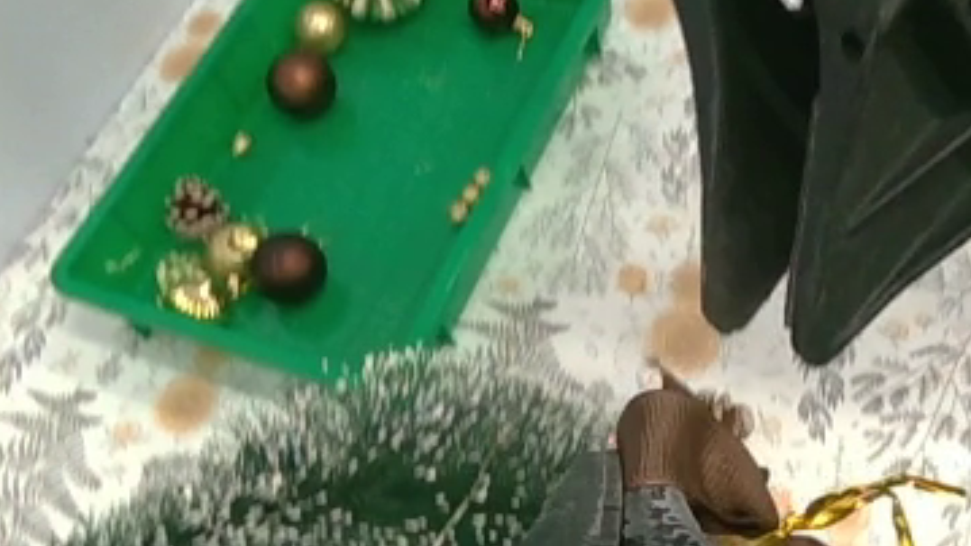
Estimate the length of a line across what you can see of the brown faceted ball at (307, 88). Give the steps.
Real size ≈ 4.5 cm
Opposite edges: (278, 59), (326, 107)
Size in pixels = √((326 − 278)² + (107 − 59)²) = 68 px
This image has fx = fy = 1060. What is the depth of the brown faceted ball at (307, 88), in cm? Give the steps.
Depth = focal length × real size ÷ size in pixels = 1060 × 4.5 ÷ 68 = 70.1 cm
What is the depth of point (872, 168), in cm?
25.7
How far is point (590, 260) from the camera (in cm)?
68.8
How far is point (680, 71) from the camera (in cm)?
75.9
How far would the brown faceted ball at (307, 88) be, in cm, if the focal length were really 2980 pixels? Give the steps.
Depth = focal length × real size ÷ size in pixels = 2980 × 4.5 ÷ 68 = 197.2 cm
